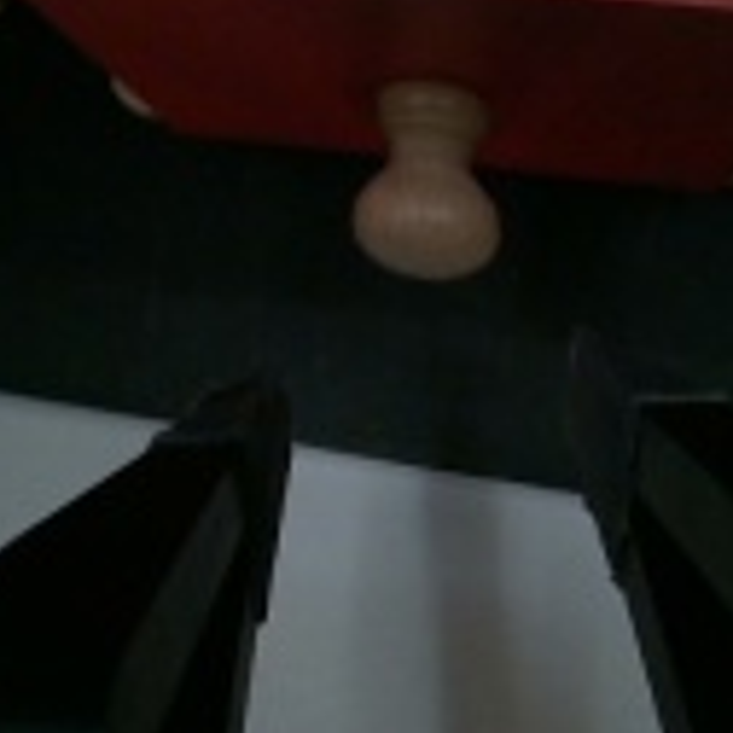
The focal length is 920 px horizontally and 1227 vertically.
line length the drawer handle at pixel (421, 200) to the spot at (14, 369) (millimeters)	120
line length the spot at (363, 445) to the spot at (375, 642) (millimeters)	34
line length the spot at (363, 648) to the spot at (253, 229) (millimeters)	79
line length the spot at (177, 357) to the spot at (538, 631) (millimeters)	97
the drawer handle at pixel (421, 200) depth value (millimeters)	161
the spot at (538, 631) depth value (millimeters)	207
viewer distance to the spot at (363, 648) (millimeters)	211
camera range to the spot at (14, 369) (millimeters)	228
